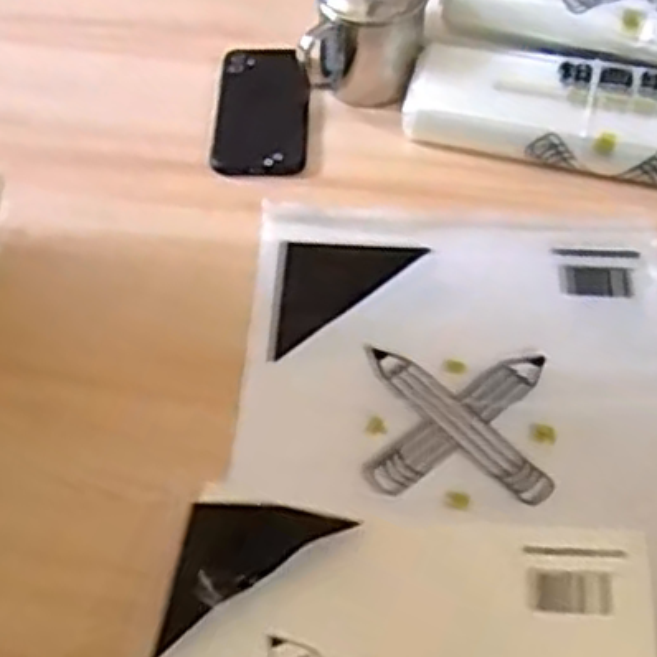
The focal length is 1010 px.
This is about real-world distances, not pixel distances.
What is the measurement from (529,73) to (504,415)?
284 millimetres

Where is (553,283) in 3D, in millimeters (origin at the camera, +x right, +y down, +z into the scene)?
(157, -32, 715)

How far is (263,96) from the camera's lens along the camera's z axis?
2.685 feet

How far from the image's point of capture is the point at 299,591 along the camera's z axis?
55.0 cm

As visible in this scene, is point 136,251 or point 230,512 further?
point 136,251

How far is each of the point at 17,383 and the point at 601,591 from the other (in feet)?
1.272

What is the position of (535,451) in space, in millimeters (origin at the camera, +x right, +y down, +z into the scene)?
(127, 76, 638)

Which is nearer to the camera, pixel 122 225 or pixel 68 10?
pixel 122 225

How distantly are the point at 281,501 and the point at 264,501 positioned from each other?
0.033 feet

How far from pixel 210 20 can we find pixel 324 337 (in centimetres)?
34.2

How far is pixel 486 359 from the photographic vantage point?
679mm

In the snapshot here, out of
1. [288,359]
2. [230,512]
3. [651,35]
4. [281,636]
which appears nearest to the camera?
[281,636]

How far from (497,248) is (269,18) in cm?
30.5

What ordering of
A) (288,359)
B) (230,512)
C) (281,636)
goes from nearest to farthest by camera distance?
1. (281,636)
2. (230,512)
3. (288,359)

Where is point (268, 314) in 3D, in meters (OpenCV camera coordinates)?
(-0.042, -0.010, 0.694)

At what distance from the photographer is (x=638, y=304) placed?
2.294 ft

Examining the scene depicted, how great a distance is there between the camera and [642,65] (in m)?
0.776

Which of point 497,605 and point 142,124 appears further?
point 142,124

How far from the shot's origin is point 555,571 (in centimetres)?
57.2

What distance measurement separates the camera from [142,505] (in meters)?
0.606

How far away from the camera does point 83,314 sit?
704 mm

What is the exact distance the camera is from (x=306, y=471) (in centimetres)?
62.2

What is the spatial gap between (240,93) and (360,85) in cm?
9.9
